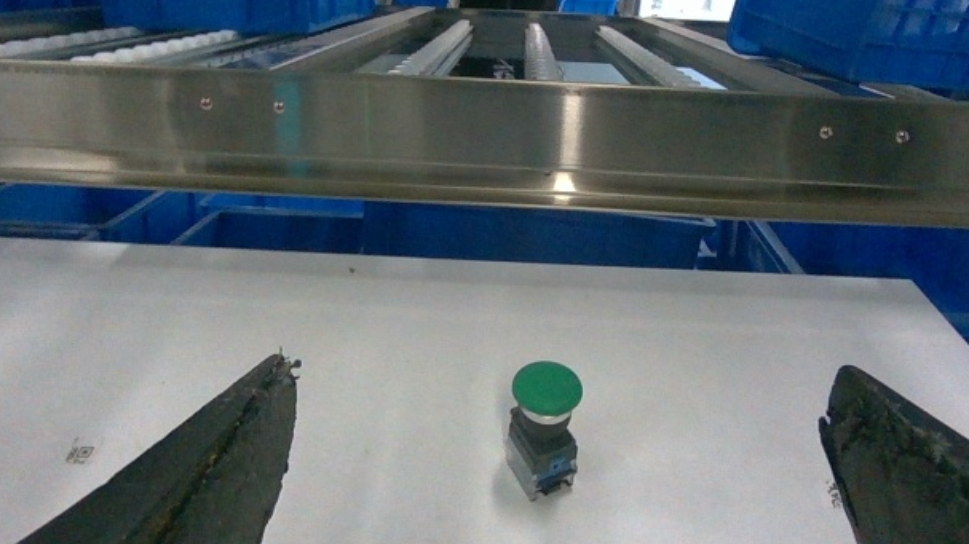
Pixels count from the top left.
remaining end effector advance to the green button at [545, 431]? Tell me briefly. 0.171 metres along the approach axis.
